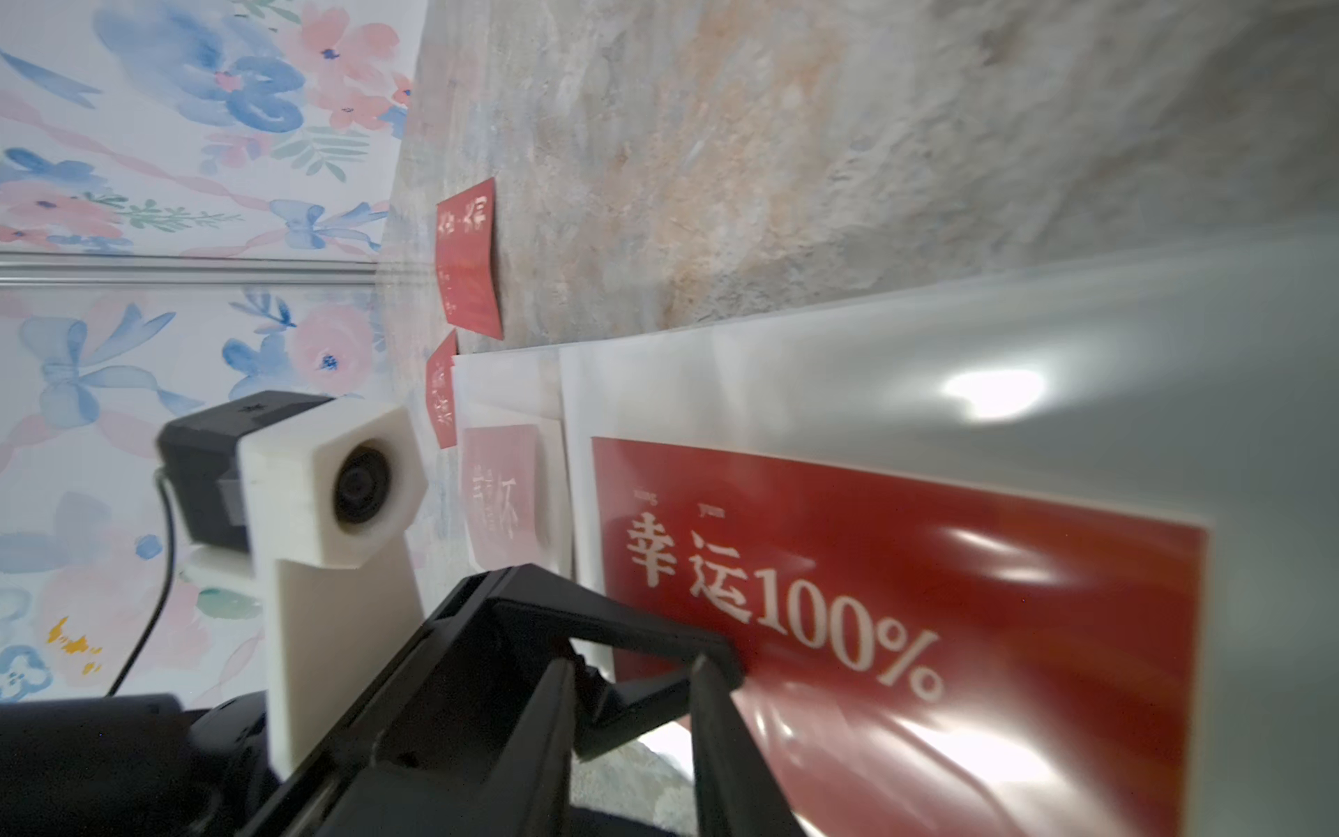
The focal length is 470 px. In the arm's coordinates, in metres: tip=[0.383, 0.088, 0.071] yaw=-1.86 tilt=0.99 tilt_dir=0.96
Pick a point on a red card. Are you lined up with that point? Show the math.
Red card: pixel (467, 210)
Going straight down, the gripper lands at: (791, 608)
Offset right in the image ~ -0.299 m
Offset up in the image ~ 0.138 m
Image right, in the arm's axes = (cos(yaw), sin(yaw)) = (cos(-1.86), sin(-1.86)) = (-0.285, -0.958)
Image up, in the arm's axes = (-sin(yaw), cos(yaw)) = (0.958, -0.285)
Move = offset right * image right + offset up * image up = -0.299 * (-0.285, -0.958) + 0.138 * (0.958, -0.285) = (0.217, 0.247) m
Target = tip + move = (0.383, 0.088) + (0.217, 0.247) = (0.600, 0.335) m
Length of the move = sqrt(0.217**2 + 0.247**2) = 0.329 m
Lined up (within 0.02 m)? 0.329 >= 0.02, so no
